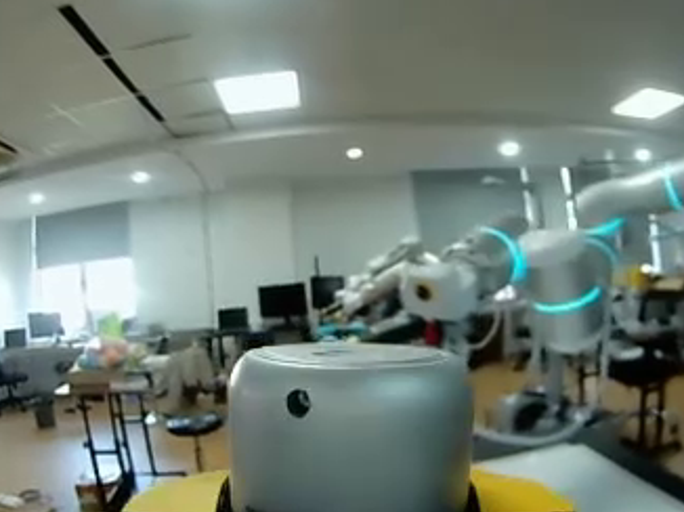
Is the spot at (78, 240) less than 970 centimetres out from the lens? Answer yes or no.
yes
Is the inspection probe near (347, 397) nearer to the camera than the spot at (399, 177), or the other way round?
The inspection probe near (347, 397).
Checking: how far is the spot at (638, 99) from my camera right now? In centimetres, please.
Around 341.7 centimetres.
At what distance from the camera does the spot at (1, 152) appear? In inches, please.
Somewhere near 122.6 inches.
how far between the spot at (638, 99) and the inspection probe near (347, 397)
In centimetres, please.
Around 466.8 centimetres, point to point.
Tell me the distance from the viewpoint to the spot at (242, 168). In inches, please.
Around 188.8 inches.
